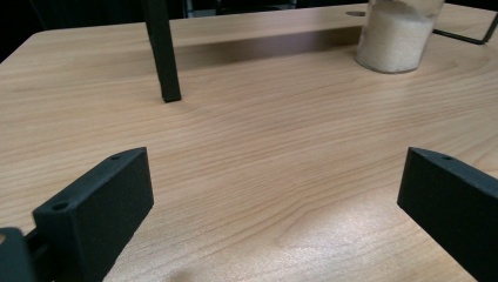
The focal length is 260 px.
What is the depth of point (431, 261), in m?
0.138
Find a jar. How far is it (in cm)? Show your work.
Location: (398, 35)
Edge pixels: (363, 25), (426, 39)
Apparent size = sqrt((426 - 363)**2 + (39 - 25)**2) = 65 px
Real size ~ 7.5 cm
Distance from the camera = focal length * real size / apparent size = 260 * 7.5 / 65 = 30.0 cm
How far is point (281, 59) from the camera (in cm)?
37.1
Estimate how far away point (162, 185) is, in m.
0.183
